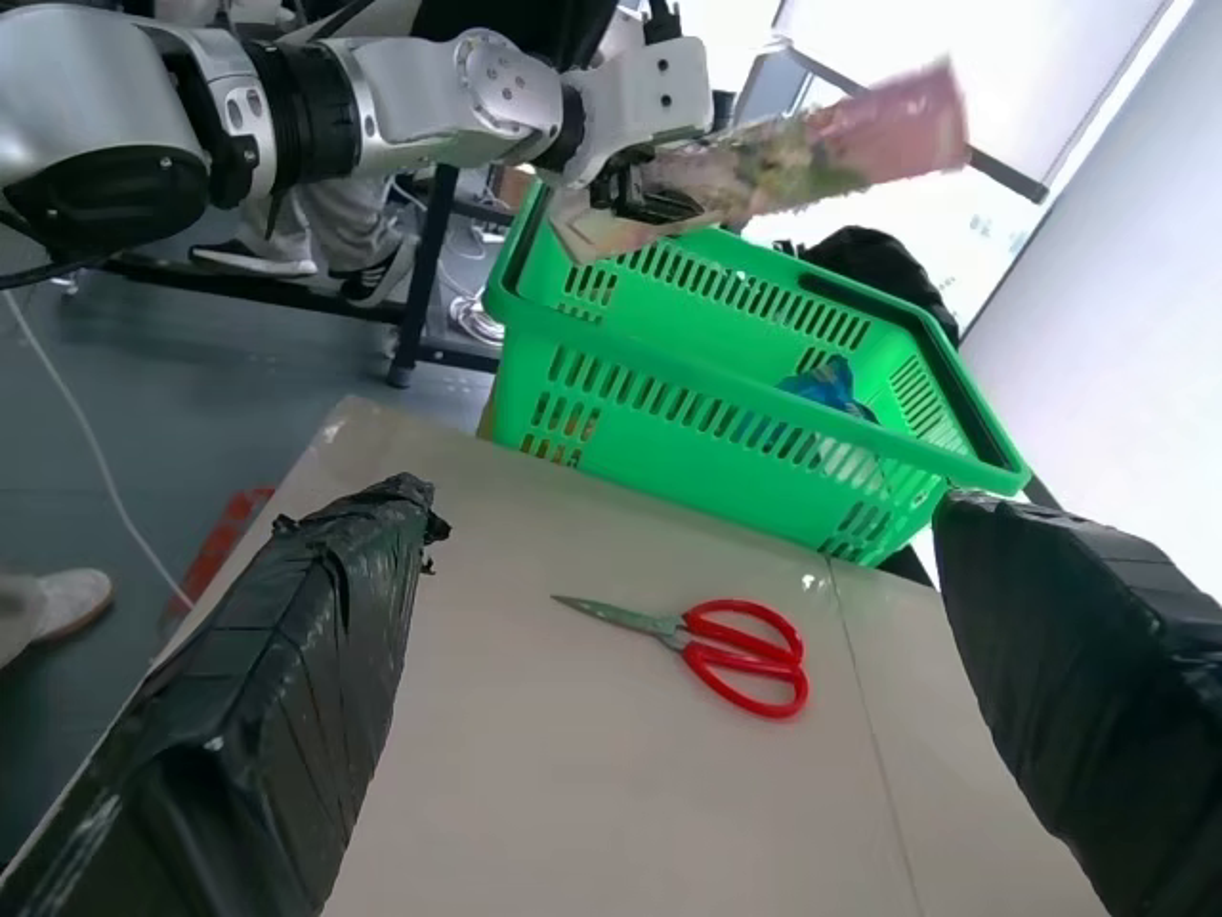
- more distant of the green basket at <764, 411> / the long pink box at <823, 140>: the green basket
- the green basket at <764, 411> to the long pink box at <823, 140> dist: 16.1 cm
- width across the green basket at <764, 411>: 37.2 cm
